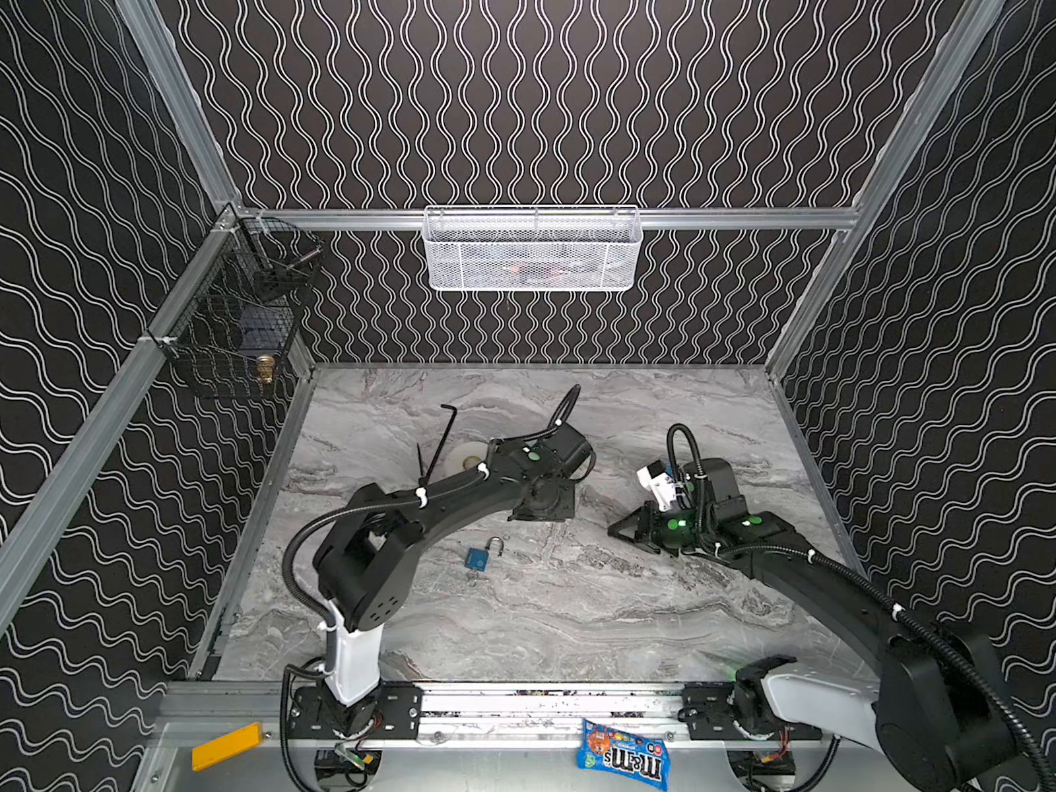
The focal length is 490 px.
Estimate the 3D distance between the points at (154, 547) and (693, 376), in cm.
112.4
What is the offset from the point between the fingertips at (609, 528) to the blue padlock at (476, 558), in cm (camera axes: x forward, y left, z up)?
7.7, 23.1, -7.3
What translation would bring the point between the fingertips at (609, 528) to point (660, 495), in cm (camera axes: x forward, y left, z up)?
-5.4, -7.1, 6.3
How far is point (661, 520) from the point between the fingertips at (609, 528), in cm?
11.2
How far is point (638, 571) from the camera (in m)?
0.900
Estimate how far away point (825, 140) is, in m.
0.858
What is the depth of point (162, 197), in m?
0.766
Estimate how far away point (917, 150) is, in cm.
83.1
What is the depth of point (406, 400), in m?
1.152
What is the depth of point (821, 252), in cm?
101.4
